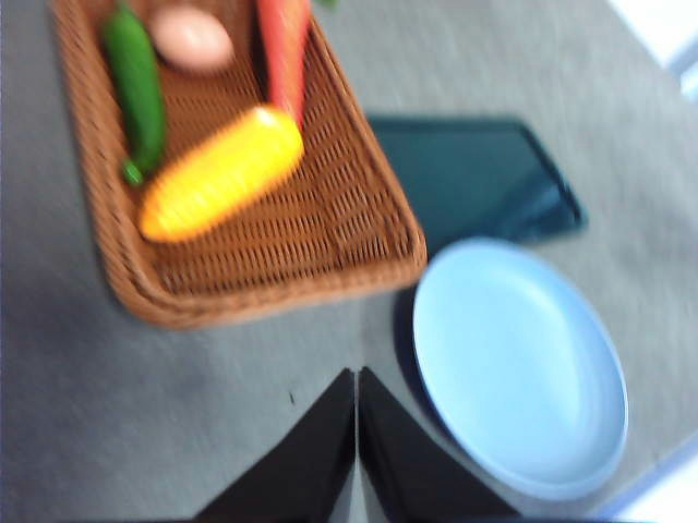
jaw tip to the basket at (360, 233) distance = 25 cm
